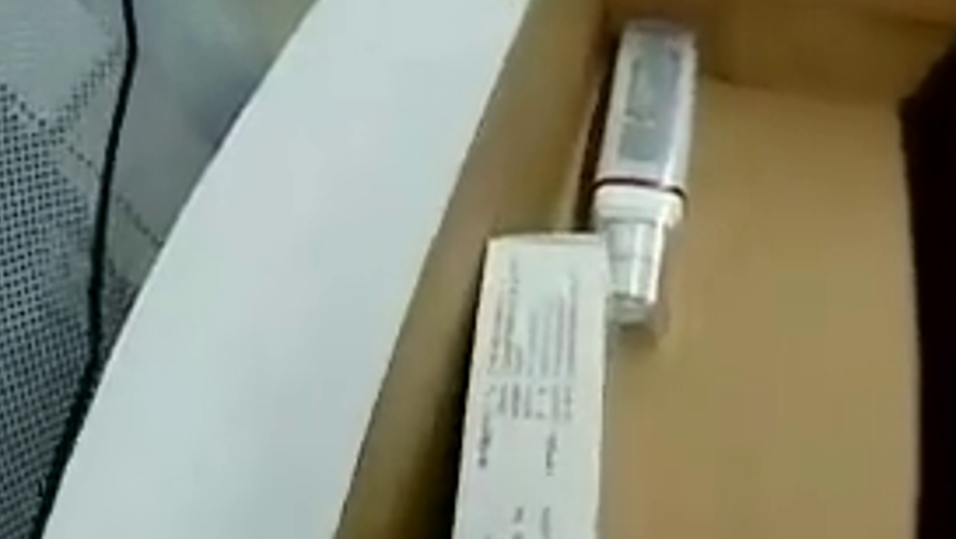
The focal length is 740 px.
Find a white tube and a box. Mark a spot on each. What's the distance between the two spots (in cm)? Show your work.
White tube: pixel (660, 61), depth ≈ 24.8 cm
Box: pixel (527, 488), depth ≈ 12.4 cm
Offset across the image ≈ 11.8 cm
Depth offset = 24.8 - 12.4 = 12.4 cm
Distance = √(offset across the image² + depth offset²) = √(11.8² + 12.4²) = 17.1 cm
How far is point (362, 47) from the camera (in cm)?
30.3
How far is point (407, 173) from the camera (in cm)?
26.3
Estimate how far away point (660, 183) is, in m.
0.220
